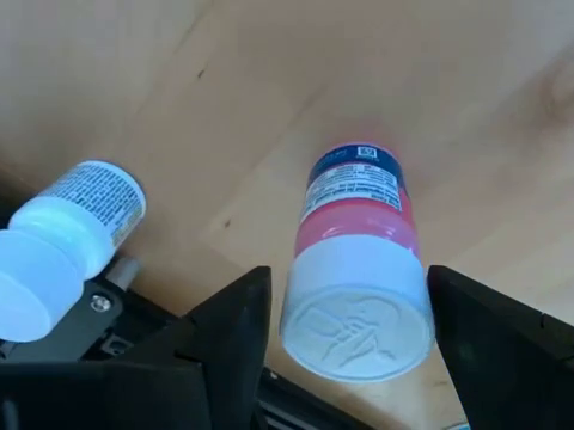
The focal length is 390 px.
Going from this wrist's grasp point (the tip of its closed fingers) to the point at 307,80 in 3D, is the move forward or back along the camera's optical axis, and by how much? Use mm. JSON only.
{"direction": "forward", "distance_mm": 24}

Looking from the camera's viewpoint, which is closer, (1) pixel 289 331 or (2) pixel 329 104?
(1) pixel 289 331

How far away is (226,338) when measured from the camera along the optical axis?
0.066 meters

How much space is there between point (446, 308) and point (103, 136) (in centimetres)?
14.0

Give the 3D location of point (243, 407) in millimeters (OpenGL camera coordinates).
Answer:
(-9, -40, -80)

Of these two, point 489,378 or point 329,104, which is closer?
point 489,378

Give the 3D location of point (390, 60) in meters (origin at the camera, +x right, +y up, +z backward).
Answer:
(0.034, 0.051, -0.125)

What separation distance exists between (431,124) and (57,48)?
0.436 feet

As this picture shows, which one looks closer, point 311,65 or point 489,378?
point 489,378

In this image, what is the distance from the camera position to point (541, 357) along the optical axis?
0.190 feet

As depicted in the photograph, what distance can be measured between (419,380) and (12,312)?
21.0cm

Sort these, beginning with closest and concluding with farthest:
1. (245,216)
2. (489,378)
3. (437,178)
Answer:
(489,378), (437,178), (245,216)

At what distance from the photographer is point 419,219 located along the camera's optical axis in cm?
16.0

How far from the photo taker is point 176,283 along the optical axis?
204 millimetres

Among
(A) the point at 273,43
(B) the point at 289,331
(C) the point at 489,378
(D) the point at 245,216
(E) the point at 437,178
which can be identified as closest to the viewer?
(C) the point at 489,378

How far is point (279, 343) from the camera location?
22.4 cm

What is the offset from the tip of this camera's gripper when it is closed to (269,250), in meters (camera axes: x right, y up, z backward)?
(-0.024, 0.003, -0.074)

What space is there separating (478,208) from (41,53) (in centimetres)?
17.3

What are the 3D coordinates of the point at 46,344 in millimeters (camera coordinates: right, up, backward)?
(-105, -57, -174)

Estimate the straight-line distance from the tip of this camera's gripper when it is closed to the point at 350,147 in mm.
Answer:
55

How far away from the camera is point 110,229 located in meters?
0.142

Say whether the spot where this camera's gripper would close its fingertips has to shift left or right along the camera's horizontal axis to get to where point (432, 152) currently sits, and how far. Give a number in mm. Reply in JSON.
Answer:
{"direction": "right", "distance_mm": 38}

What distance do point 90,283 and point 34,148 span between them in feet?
0.199

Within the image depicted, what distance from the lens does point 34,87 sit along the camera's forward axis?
0.487 ft

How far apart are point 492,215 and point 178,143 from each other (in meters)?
0.130

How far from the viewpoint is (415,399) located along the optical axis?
24.4 centimetres

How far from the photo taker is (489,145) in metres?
0.137
